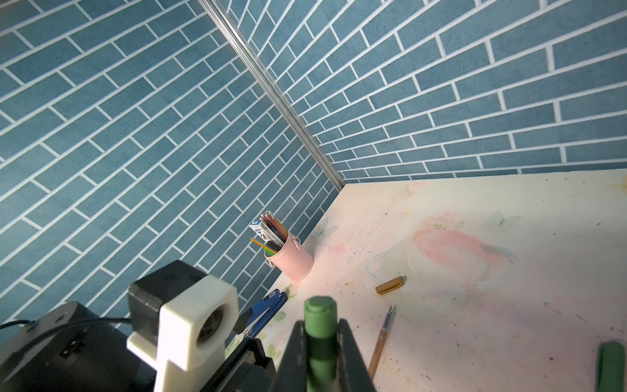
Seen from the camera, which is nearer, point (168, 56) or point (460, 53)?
point (460, 53)

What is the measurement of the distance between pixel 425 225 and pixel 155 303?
503 millimetres

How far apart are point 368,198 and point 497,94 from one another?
1.285 ft

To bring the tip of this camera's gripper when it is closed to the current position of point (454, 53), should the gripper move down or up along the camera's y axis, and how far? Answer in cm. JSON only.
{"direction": "up", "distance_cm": 28.9}

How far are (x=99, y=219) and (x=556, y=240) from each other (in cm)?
89.8

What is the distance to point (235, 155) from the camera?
27.13 inches

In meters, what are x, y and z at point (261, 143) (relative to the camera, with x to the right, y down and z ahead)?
(-0.182, -0.186, 0.733)

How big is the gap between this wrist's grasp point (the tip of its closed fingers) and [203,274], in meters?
0.081

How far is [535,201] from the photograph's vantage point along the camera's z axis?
0.388 m

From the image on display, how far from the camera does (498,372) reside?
0.277 m

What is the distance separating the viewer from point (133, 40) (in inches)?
21.51

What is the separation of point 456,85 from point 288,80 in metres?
0.463

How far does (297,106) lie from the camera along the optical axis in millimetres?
745

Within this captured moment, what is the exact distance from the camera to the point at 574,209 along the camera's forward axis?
34.4 centimetres

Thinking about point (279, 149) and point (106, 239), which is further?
point (279, 149)

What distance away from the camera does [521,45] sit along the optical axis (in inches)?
12.65

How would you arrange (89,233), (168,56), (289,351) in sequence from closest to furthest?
1. (289,351)
2. (89,233)
3. (168,56)

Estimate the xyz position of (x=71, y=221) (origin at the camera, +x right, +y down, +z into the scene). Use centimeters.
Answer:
(-55.3, 3.8, 49.6)

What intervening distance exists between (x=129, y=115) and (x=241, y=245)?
1.411 ft

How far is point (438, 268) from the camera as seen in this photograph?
16.32 inches

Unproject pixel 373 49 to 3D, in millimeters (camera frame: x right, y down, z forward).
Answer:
(118, -295, 454)

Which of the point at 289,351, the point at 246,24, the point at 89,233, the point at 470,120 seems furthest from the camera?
the point at 246,24

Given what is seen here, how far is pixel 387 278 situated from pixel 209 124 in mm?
616

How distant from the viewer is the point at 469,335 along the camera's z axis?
1.048ft

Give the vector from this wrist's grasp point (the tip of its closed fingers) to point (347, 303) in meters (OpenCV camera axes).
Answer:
(0.069, 0.155, 0.390)

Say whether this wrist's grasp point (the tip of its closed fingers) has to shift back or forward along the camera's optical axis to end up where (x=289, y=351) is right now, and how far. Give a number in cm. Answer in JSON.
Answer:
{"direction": "back", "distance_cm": 2.0}

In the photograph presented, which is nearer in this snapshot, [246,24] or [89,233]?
[89,233]
